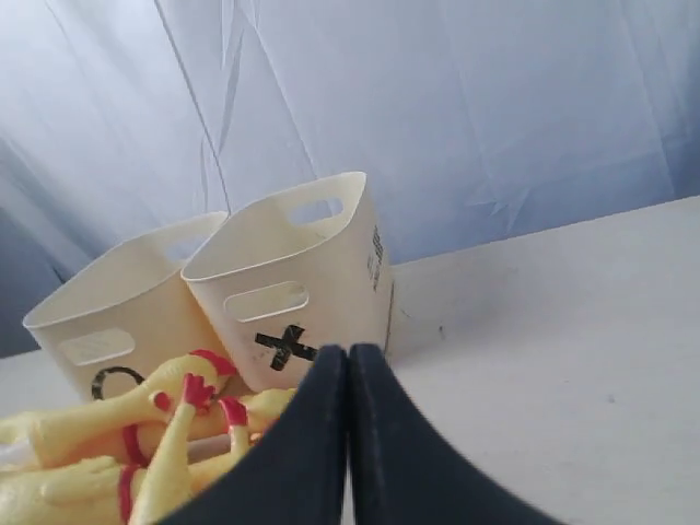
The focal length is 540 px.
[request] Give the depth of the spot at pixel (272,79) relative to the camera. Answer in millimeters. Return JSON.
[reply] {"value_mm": 775}
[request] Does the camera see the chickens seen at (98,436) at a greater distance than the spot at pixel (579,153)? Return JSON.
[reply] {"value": false}
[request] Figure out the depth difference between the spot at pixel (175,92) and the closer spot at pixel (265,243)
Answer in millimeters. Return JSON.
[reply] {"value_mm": 132}
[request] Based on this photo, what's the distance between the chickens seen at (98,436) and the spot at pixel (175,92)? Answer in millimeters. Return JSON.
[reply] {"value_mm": 541}
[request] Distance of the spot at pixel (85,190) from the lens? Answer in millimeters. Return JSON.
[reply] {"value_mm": 966}
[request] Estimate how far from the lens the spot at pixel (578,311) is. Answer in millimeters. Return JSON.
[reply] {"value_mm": 496}
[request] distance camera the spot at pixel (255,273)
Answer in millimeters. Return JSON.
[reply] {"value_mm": 465}
